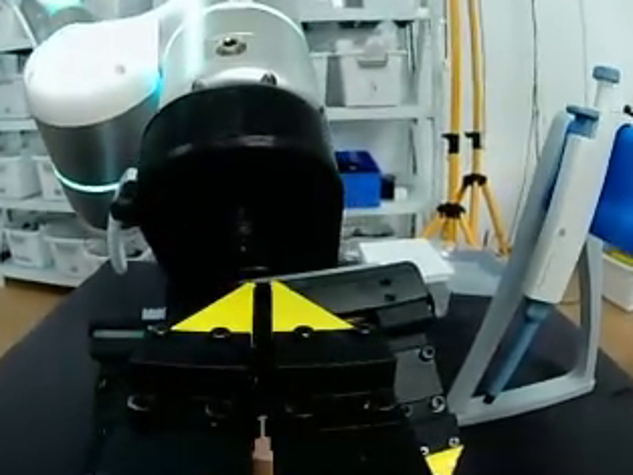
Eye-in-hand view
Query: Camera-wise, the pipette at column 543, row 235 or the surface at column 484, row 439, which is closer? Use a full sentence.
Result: Looking at the pipette at column 543, row 235 and the surface at column 484, row 439, what sits nearer the lens is the pipette at column 543, row 235.
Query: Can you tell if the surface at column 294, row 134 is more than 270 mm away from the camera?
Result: no
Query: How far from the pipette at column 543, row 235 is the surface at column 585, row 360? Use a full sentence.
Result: The distance separating the surface at column 585, row 360 and the pipette at column 543, row 235 is roughly 208 mm.
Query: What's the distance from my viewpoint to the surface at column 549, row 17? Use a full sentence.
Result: The camera sees the surface at column 549, row 17 at a depth of 2095 mm.
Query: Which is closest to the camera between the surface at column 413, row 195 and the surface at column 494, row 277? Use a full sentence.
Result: The surface at column 413, row 195 and the surface at column 494, row 277 differ in depth, and the closer of them is the surface at column 494, row 277.
